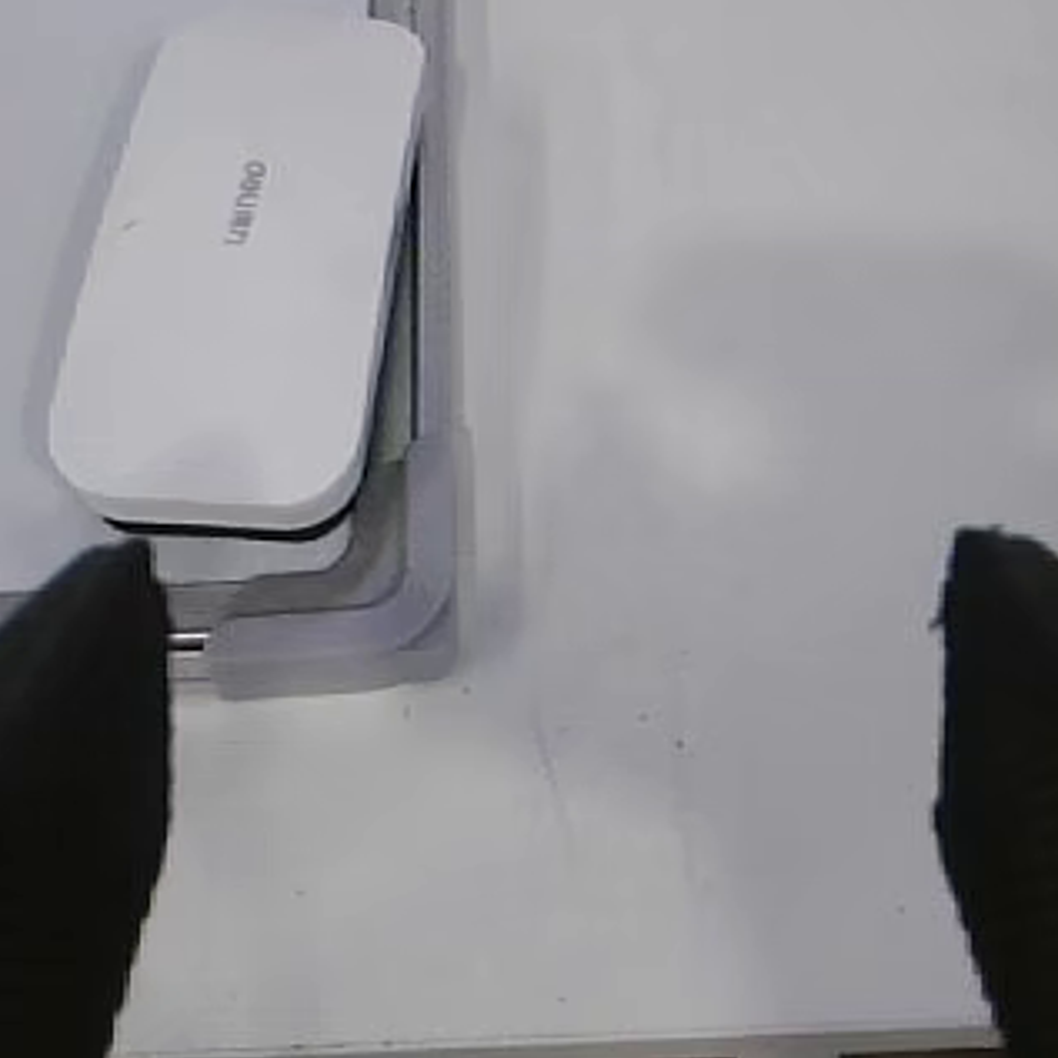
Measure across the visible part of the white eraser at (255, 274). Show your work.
Actual size ≈ 6.2 cm
Endpoints: (95, 248), (388, 296)
Size in pixels = √((388 − 95)² + (296 − 248)²) = 297 px
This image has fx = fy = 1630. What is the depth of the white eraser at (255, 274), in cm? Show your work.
Distance = focal length × actual size ÷ size in pixels = 1630 × 6.2 ÷ 297 = 34.0 cm
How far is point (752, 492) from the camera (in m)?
0.357
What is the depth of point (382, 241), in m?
0.342
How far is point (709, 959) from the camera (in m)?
0.300
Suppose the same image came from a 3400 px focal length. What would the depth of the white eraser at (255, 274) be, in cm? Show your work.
Distance = focal length × actual size ÷ size in pixels = 3400 × 6.2 ÷ 297 = 71.0 cm
